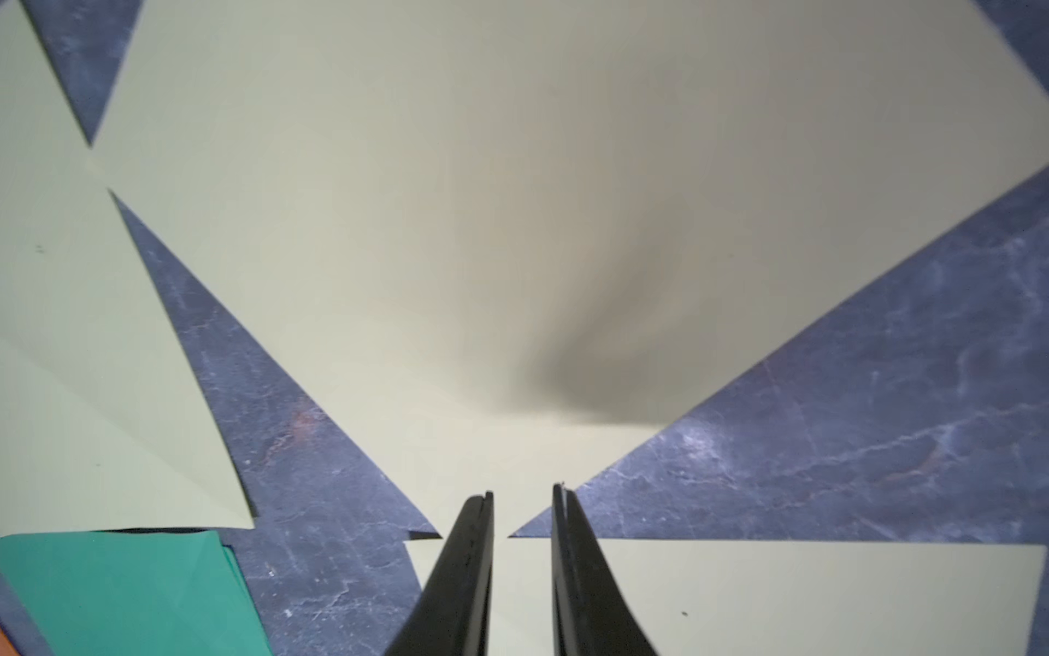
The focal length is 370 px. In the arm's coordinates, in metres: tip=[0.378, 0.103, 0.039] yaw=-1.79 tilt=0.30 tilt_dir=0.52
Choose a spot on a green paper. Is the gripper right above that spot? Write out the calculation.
Green paper: pixel (115, 593)
Where the gripper would land: (536, 458)
Gap right in the picture ≈ -0.235 m
Gap up in the picture ≈ -0.116 m
Picture right, in the arm's axes = (cos(yaw), sin(yaw)) = (cos(-1.79), sin(-1.79)) = (-0.217, -0.976)
Picture up, in the arm's axes = (-sin(yaw), cos(yaw)) = (0.976, -0.217)
Move = gap right × picture right + gap up × picture up = -0.235 × (-0.217, -0.976) + (-0.116) × (0.976, -0.217) = (-0.062, 0.255) m
Target = tip + move = (0.378, 0.103) + (-0.062, 0.255) = (0.316, 0.358) m
Distance to move = √((-0.062)² + 0.255²) = 0.262 m
Lined up (within 0.02 m)? 0.262 ≥ 0.02, so no
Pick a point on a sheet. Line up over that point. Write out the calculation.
Sheet: pixel (115, 456)
Where the gripper would land: (536, 458)
Gap right in the picture ≈ -0.199 m
Gap up in the picture ≈ -0.028 m
Picture right, in the arm's axes = (cos(yaw), sin(yaw)) = (cos(-1.79), sin(-1.79)) = (-0.217, -0.976)
Picture up, in the arm's axes = (-sin(yaw), cos(yaw)) = (0.976, -0.217)
Move = gap right × picture right + gap up × picture up = -0.199 × (-0.217, -0.976) + (-0.028) × (0.976, -0.217) = (0.016, 0.200) m
Target = tip + move = (0.378, 0.103) + (0.016, 0.200) = (0.394, 0.303) m
Distance to move = √(0.016² + 0.200²) = 0.201 m
Already lined up (within 0.02 m)? 0.201 ≥ 0.02, so no
